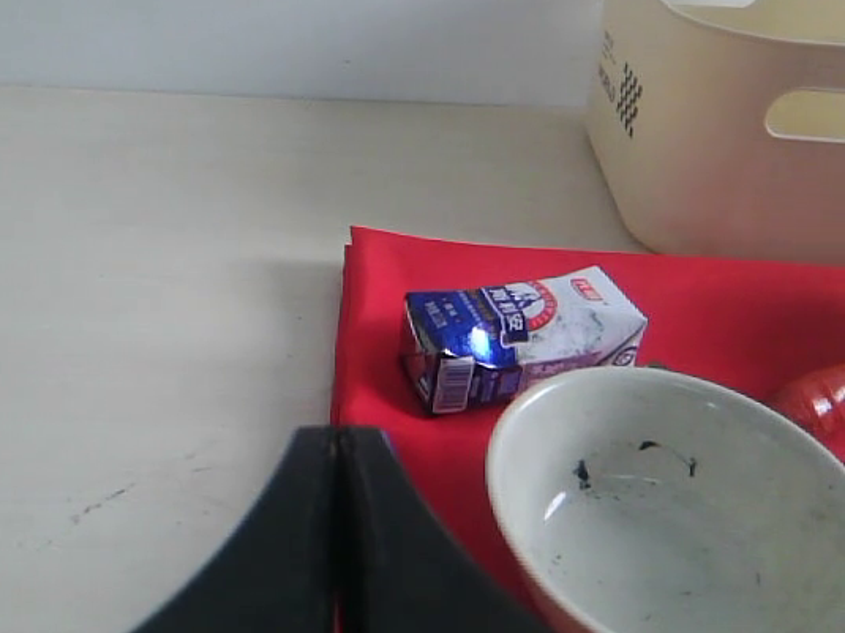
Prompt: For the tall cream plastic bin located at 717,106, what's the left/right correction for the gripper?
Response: For the tall cream plastic bin located at 717,106: 19.8 cm to the right.

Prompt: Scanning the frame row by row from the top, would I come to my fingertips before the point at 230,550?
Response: Yes.

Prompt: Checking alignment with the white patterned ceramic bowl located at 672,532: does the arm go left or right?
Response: Pretty sure it's right.

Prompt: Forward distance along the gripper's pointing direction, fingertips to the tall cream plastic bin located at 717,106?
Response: It's 31.5 cm.

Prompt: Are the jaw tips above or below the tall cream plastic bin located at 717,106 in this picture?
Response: The jaw tips appear below the tall cream plastic bin located at 717,106 in the picture.

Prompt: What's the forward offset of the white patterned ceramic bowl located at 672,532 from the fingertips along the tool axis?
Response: The white patterned ceramic bowl located at 672,532: 15.0 cm.

